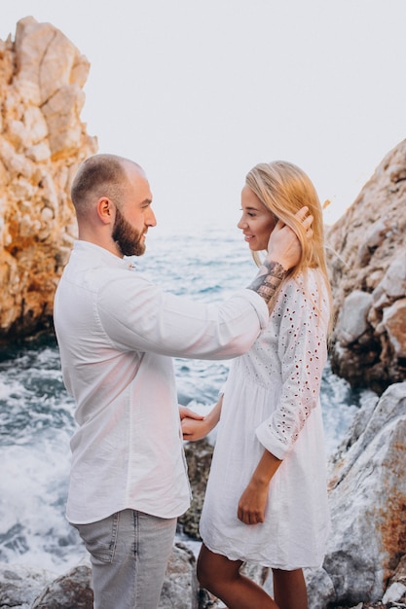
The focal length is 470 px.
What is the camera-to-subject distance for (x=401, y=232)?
26.2 ft

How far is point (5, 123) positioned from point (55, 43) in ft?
13.0

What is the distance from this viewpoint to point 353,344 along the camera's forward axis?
8.53 metres

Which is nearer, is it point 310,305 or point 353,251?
point 310,305

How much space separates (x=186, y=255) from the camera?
2894cm

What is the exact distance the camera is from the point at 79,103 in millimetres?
14914

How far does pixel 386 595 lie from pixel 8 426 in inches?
321

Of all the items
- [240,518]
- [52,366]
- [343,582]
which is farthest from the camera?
[52,366]

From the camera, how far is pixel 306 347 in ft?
6.92

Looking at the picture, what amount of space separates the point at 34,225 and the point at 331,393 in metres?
9.19

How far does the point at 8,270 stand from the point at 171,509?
1220cm

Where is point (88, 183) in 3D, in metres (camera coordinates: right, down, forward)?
(-0.47, -0.49, 1.92)

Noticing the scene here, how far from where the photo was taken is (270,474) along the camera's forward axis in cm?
213

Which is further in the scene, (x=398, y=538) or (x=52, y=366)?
(x=52, y=366)

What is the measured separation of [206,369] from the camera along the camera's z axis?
12445mm

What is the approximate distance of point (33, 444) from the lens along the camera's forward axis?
8625 mm

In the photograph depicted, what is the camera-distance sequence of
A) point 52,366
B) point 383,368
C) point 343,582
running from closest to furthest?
1. point 343,582
2. point 383,368
3. point 52,366

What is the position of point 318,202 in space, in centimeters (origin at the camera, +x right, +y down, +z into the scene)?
(57, -50, 235)

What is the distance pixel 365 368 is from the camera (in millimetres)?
8555

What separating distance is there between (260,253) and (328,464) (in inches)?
130

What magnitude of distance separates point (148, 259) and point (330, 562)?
26.2 meters

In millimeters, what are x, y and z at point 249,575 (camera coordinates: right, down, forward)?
(375, 2176, 3797)

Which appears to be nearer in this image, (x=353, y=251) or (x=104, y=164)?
(x=104, y=164)
